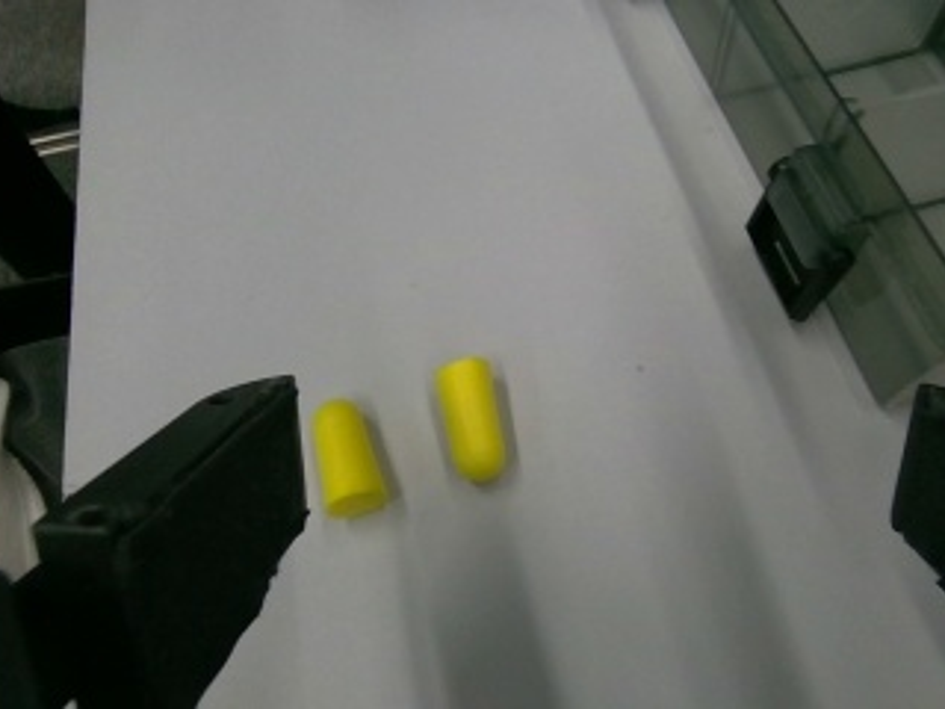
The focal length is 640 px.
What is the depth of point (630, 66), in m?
0.185
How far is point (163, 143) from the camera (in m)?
0.184
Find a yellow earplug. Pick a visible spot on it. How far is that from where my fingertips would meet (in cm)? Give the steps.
Where the fingertips would meet: at (584, 391), depth ≈ 11.2 cm
Yellow earplug: at (462, 382), depth ≈ 13.5 cm
Ahead = object depth - fingertip depth = 13.5 - 11.2 = 2.3 cm
Right of the fingertips ≈ -2.4 cm
Down from the fingertips ≈ -0.1 cm
Total distance = √(ahead² + right² + down²) = √(2.3² + (-2.4)² + (-0.1)²) = 3.3 cm
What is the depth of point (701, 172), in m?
0.167
